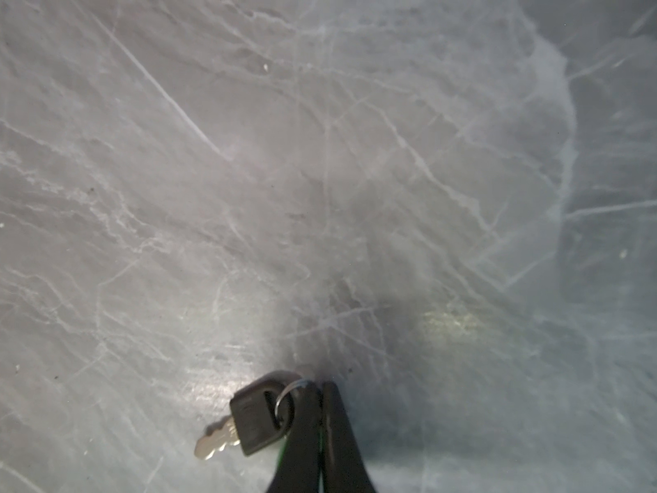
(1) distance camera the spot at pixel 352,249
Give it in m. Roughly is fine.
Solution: The estimated depth of the spot at pixel 352,249 from the camera is 0.09 m.
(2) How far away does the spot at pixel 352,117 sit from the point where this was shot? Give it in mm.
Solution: In this image, the depth of the spot at pixel 352,117 is roughly 91 mm.
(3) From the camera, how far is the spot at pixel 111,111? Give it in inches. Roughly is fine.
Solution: The spot at pixel 111,111 has a depth from the camera of 4 in.
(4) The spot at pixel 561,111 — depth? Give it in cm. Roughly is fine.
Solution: The spot at pixel 561,111 lies at roughly 9 cm from the camera.
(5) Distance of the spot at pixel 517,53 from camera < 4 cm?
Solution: no
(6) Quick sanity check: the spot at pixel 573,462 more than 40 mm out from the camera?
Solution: yes
